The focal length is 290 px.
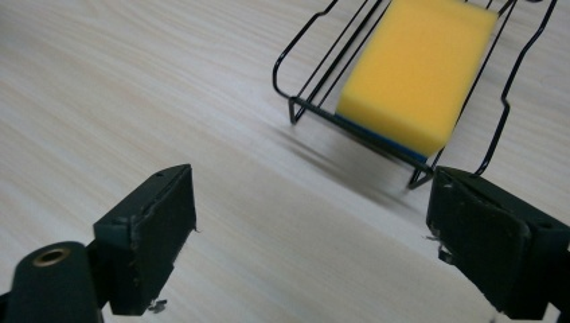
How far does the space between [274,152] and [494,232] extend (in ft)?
0.604

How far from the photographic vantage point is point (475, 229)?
7.3 centimetres

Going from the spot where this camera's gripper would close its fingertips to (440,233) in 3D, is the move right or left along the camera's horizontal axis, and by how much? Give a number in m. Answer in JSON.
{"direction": "right", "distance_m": 0.038}

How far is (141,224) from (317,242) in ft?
0.545

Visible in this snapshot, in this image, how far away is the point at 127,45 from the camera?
0.285 m

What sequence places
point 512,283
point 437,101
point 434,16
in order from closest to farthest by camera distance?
point 512,283, point 437,101, point 434,16

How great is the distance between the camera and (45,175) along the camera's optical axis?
238mm

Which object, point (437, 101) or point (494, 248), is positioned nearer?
point (494, 248)

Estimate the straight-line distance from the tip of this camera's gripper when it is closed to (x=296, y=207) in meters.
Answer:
0.115

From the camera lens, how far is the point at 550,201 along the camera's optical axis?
22.1 centimetres

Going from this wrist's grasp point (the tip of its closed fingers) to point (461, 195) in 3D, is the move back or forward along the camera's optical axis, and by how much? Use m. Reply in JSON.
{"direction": "back", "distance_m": 0.035}

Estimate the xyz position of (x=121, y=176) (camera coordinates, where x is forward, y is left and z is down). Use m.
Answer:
(0.237, 0.132, 0.012)

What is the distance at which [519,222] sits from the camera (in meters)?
0.062

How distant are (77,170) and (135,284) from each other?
0.222m

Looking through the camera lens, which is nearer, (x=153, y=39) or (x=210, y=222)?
(x=210, y=222)

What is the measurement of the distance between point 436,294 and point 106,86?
1.054ft

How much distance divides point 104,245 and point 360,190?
0.631 feet

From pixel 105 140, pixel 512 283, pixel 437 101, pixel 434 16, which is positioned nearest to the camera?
pixel 512 283

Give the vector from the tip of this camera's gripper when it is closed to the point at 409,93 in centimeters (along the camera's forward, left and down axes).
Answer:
(6.6, -6.8, -5.0)

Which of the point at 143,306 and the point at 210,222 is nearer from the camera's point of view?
the point at 143,306

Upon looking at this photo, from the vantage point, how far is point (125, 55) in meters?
0.281

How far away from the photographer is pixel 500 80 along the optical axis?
10.26 inches

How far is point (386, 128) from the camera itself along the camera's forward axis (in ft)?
0.596

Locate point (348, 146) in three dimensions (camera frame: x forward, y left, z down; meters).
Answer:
(0.241, -0.054, -0.013)

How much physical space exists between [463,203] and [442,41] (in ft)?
0.514

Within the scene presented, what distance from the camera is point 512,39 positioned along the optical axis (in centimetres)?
27.6

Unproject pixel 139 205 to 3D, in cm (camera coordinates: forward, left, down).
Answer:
(6.9, 3.4, 1.0)
